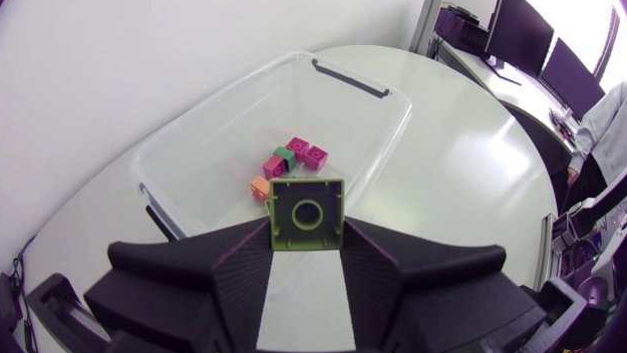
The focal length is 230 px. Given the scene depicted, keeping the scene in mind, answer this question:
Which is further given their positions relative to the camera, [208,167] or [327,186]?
[208,167]

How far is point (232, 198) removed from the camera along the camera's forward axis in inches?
12.98

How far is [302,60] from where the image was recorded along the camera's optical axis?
0.987ft

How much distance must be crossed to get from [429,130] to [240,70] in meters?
0.503

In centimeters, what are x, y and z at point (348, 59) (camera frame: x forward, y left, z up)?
(66.3, -11.7, 37.7)

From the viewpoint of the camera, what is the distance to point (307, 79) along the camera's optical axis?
321mm

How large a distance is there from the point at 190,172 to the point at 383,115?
260mm

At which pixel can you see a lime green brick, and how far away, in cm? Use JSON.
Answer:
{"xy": [307, 210], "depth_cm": 10.3}

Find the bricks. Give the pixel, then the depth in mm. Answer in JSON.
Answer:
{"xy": [289, 161], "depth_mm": 365}

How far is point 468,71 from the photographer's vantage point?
90.4cm

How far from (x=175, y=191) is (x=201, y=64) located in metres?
0.342

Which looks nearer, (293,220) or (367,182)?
(293,220)

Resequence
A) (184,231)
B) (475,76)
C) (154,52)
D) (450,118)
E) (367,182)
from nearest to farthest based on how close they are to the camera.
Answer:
(184,231), (367,182), (154,52), (450,118), (475,76)

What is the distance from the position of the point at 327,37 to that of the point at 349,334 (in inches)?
32.42

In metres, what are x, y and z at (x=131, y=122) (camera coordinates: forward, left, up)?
(0.360, 0.386, 0.107)

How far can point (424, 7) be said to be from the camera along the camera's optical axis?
0.640 metres

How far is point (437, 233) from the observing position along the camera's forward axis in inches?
13.71

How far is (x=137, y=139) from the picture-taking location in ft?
1.299

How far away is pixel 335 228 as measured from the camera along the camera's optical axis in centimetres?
10.2
